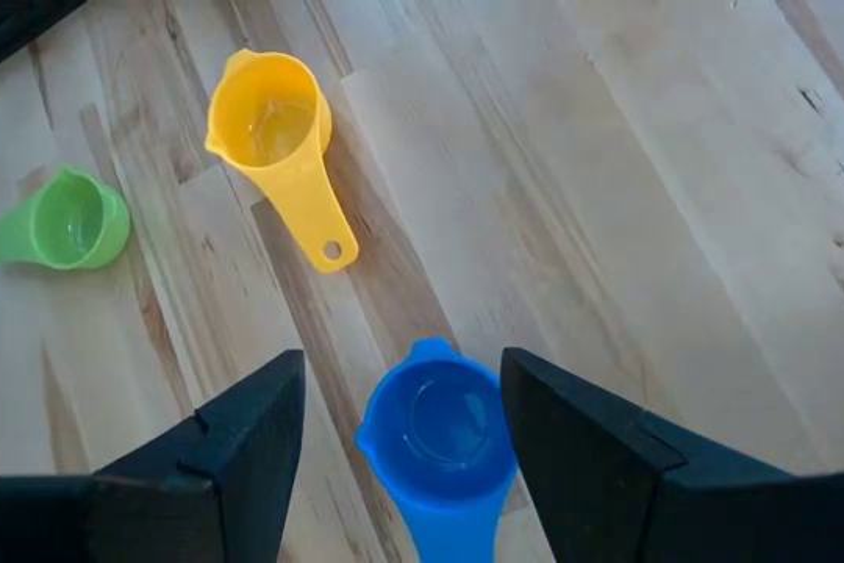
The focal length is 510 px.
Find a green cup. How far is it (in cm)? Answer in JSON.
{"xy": [64, 229], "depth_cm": 36.4}
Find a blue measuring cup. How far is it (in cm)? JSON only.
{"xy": [433, 440], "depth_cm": 28.6}
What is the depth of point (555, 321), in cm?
27.7
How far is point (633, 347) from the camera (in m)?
0.265
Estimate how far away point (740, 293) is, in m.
0.253
